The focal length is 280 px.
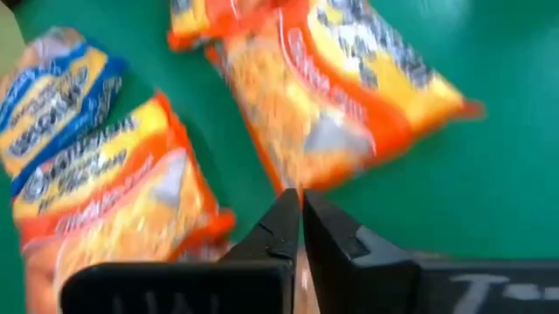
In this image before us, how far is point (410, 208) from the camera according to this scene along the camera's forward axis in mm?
159

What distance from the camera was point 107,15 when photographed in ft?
0.983

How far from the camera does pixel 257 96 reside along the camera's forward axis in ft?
0.590

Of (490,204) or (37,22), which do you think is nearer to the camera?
(490,204)

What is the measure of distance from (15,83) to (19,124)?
0.142 ft

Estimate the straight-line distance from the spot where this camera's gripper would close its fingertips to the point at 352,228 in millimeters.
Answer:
37

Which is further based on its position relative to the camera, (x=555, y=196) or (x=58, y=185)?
(x=58, y=185)

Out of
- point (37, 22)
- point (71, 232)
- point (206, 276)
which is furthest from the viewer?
point (37, 22)

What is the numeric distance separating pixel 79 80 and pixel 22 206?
0.340ft

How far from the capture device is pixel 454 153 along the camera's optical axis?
164 mm

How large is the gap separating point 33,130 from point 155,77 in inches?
3.91

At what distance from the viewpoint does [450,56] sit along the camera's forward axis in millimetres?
187

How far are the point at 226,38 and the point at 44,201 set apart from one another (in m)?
0.165

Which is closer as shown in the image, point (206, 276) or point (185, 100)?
point (206, 276)

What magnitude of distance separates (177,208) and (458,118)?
0.579ft

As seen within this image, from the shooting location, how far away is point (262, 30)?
0.633 ft

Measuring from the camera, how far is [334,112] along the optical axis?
16.3 cm

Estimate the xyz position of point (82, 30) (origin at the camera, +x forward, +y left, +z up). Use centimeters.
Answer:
(30.1, 20.8, 13.6)

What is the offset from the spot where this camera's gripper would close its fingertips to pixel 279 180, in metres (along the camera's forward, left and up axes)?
(0.056, 0.009, 0.005)

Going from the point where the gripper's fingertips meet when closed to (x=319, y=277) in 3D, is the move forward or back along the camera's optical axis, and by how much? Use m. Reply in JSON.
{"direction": "back", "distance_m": 0.024}

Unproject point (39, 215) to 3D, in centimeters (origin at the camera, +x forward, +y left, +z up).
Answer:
(18.1, 15.3, -3.8)

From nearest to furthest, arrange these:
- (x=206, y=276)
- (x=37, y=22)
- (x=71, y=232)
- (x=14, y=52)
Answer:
(x=206, y=276), (x=71, y=232), (x=14, y=52), (x=37, y=22)

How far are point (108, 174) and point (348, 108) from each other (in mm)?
154

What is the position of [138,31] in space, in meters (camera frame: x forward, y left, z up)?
(0.275, 0.135, 0.122)

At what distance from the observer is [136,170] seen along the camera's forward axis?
0.179 metres

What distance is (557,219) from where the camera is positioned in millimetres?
140

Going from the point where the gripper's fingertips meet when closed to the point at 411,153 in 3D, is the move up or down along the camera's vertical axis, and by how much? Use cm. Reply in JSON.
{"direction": "up", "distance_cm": 2.1}
